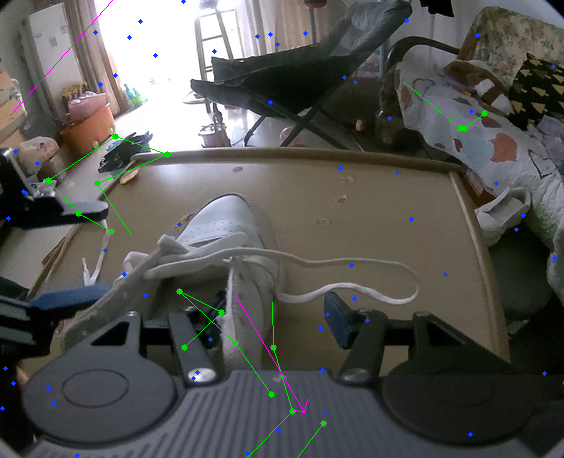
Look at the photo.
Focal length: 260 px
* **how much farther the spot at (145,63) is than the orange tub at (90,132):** 77.5cm
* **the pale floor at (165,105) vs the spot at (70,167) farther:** the pale floor at (165,105)
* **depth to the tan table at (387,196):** 25.8cm
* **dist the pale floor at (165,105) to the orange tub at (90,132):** 86.5cm
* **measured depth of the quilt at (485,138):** 52.0cm
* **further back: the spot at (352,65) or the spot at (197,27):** the spot at (197,27)
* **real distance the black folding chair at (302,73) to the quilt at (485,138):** 58.8cm
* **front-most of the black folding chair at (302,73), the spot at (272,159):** the spot at (272,159)
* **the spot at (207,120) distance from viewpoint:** 171.9cm
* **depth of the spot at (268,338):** 17.1cm
